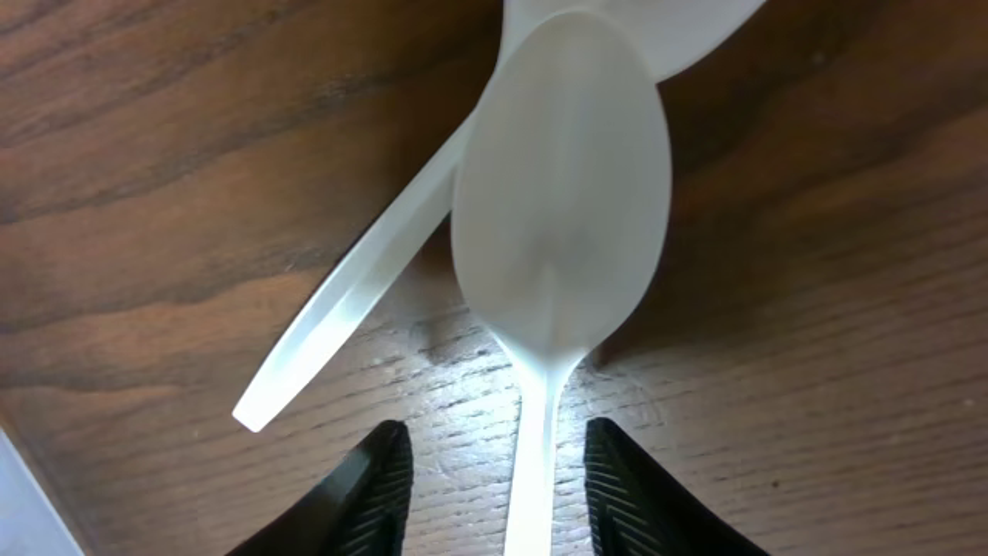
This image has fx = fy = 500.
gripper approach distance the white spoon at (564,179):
1.4 centimetres
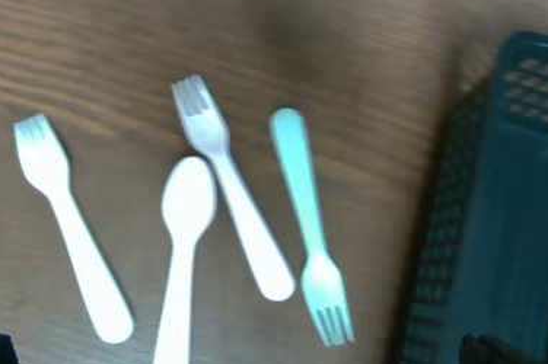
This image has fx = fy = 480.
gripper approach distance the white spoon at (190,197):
20.7 centimetres
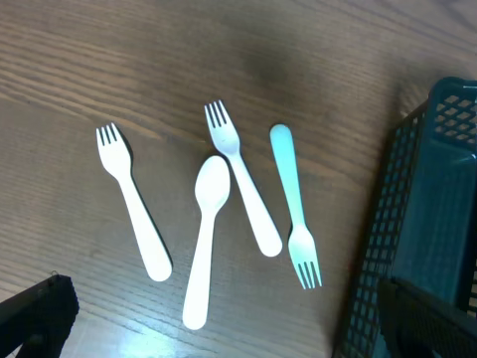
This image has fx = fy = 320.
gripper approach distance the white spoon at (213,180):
20.8 centimetres
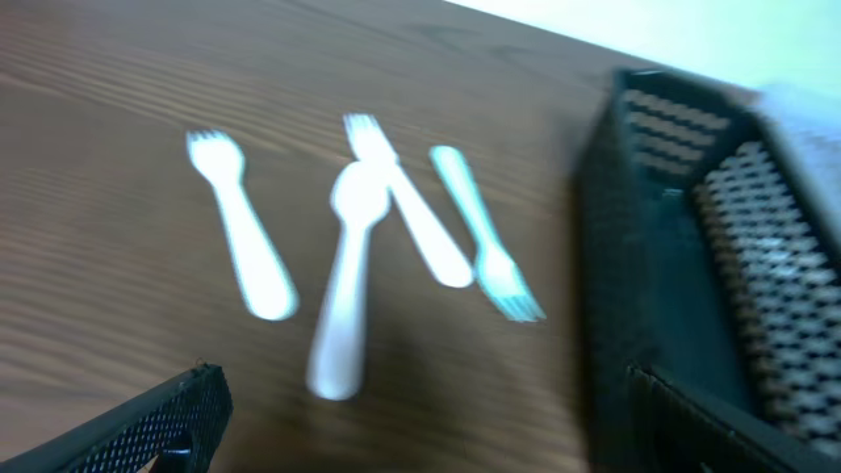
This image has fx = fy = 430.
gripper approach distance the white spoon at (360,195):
19.7 centimetres
